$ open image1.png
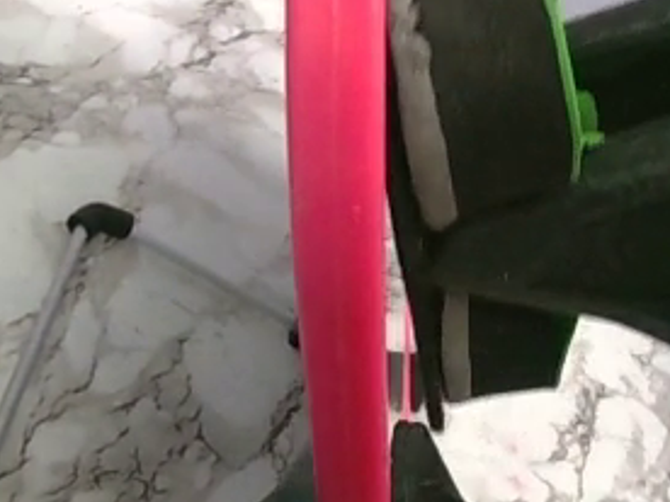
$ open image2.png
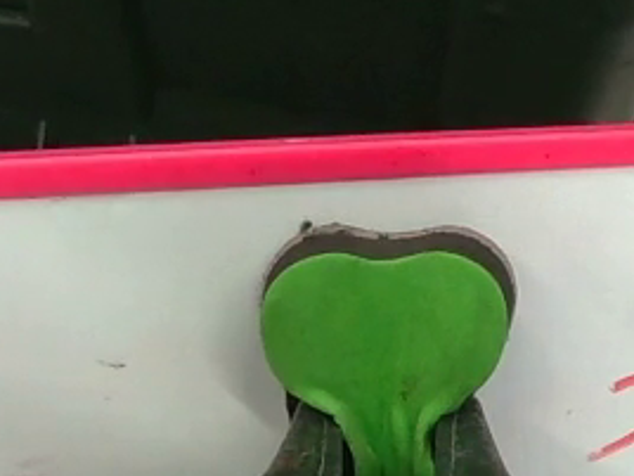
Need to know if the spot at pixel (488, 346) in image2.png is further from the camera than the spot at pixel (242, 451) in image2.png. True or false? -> false
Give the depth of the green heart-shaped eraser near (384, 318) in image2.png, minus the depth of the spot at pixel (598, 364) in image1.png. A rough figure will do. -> -44 cm
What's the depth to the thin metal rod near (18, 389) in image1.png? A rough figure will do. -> 30 cm
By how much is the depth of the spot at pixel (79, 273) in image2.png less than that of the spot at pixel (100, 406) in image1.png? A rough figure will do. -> 17 cm
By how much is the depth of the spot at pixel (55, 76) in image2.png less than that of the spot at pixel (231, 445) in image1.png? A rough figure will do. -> 8 cm
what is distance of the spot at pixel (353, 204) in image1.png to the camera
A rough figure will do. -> 6 cm
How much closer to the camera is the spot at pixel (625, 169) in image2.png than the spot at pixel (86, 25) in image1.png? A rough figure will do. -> 30 cm
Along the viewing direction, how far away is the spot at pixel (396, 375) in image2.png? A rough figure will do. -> 13 cm
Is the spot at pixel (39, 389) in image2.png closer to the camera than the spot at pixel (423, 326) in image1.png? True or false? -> false
